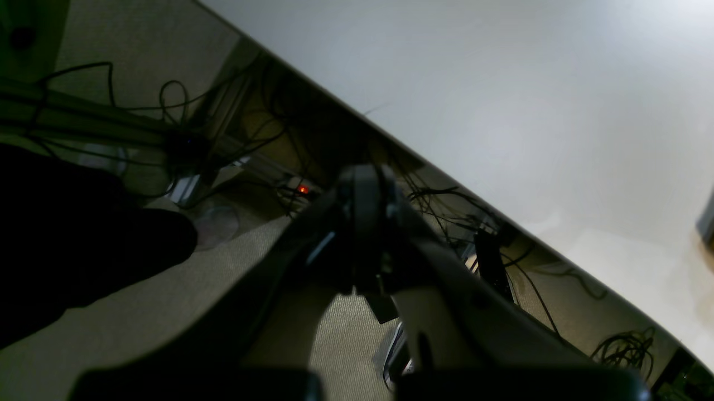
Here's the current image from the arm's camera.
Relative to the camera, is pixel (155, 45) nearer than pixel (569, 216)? no
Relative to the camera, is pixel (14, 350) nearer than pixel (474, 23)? no
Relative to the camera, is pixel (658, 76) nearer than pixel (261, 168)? yes
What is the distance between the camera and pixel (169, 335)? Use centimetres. 91.4
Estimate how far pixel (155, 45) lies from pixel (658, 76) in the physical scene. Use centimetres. 111.8
